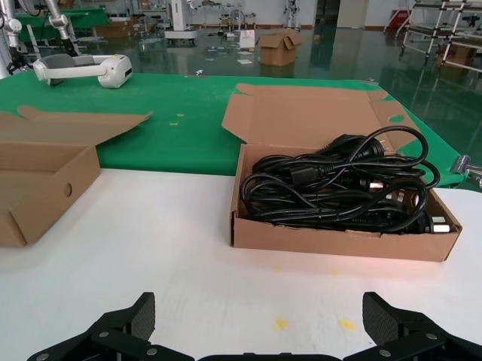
How wide is the plain-lidded box at [279, 45] from the gripper's point of view?
A: 50 cm
B: 100 cm
Answer: A: 50 cm
Need depth of the plain-lidded box at [279, 45] from the camera.
A: 372 cm
B: 682 cm
Answer: A: 372 cm
